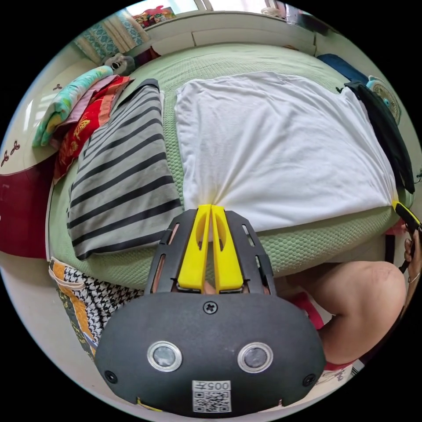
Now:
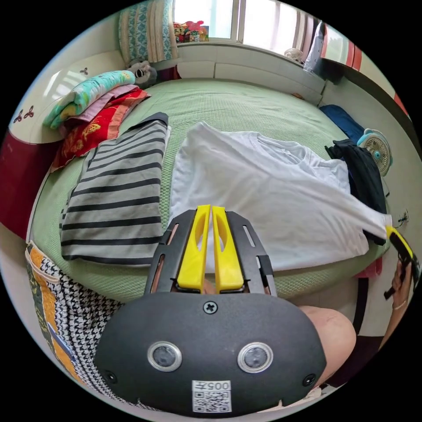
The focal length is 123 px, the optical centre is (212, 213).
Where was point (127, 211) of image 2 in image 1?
[131, 181]
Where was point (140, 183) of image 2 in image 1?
[140, 146]
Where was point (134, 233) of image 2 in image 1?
[144, 204]
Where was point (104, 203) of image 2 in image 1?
[106, 182]
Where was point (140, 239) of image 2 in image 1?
[152, 210]
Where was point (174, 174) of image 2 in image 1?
[179, 128]
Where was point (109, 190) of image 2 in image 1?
[108, 167]
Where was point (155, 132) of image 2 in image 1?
[147, 95]
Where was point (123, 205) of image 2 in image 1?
[125, 176]
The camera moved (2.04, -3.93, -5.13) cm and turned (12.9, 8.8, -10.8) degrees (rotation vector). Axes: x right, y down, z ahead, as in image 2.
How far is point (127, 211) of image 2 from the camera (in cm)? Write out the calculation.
Same point in image 1: (131, 181)
Lens distortion: too large to triangulate
Depth ≈ 22.1 cm
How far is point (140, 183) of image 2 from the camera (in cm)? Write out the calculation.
Same point in image 1: (140, 146)
Lens distortion: too large to triangulate
Depth ≈ 23.3 cm
